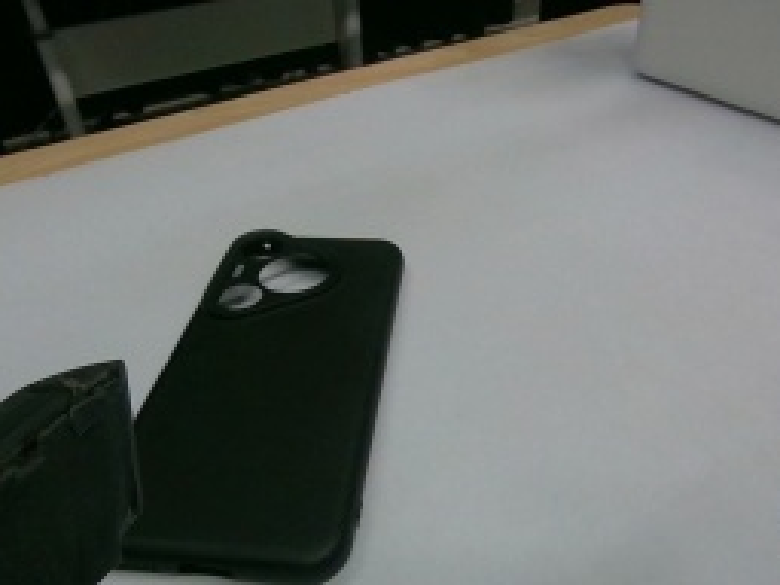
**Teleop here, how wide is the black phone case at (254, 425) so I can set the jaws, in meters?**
Close to 0.074 meters.

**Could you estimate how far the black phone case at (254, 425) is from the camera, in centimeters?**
Estimated at 20.8 centimeters.

